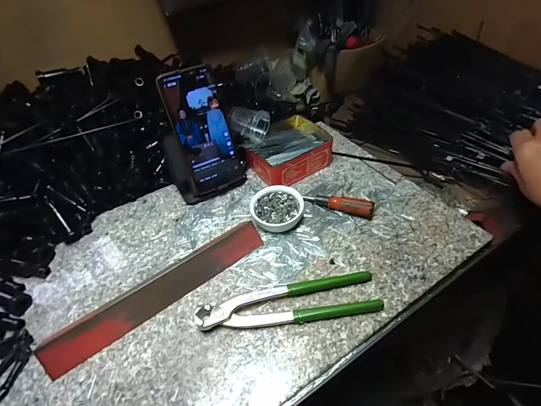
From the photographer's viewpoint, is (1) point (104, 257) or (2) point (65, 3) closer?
(1) point (104, 257)

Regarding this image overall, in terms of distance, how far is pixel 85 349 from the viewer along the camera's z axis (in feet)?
1.031

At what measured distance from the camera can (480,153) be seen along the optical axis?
0.461 m

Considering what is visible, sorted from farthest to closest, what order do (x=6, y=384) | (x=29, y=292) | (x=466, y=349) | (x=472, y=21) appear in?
(x=466, y=349)
(x=472, y=21)
(x=29, y=292)
(x=6, y=384)

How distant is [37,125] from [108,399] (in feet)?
1.248

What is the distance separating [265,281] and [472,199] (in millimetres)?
346

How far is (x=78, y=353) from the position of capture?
0.311 meters

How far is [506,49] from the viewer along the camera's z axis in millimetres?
575

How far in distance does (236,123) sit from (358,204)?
23.3 centimetres

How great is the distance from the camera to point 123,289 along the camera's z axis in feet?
1.207

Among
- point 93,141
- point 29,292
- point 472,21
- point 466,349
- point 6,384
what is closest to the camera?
point 6,384

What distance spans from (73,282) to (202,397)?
0.742 ft

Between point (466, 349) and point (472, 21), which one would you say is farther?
point (466, 349)

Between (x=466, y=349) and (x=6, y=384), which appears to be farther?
(x=466, y=349)

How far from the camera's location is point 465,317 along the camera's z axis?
0.769 meters

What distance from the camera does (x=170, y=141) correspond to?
1.381 ft

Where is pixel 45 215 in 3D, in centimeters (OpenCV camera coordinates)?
(-31.4, 1.8, 42.1)

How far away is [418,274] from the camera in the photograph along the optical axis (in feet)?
1.176

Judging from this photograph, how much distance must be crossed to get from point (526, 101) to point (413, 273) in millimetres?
336

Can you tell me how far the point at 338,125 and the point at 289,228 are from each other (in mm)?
329

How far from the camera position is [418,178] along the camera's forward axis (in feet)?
1.659

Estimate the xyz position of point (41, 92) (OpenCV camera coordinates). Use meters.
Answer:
(-0.390, -0.188, 0.513)

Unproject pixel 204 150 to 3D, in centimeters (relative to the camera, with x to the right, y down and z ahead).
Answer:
(-9.6, -7.5, 43.4)
